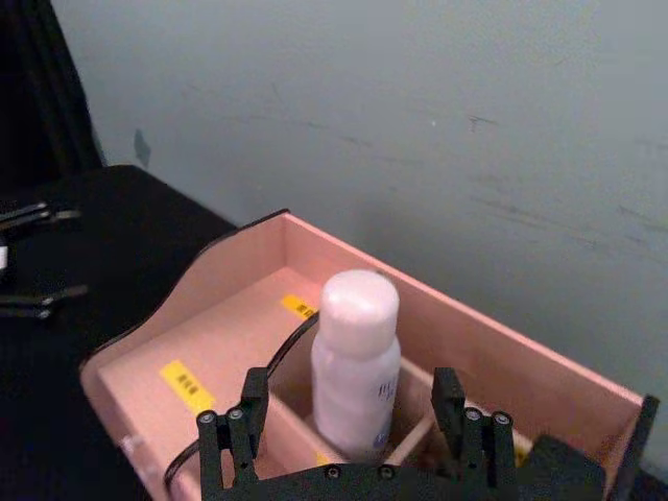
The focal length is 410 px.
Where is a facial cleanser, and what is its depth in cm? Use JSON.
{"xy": [356, 361], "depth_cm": 18.3}
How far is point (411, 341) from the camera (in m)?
0.298
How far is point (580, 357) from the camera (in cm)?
31.6
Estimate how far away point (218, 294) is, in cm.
33.3
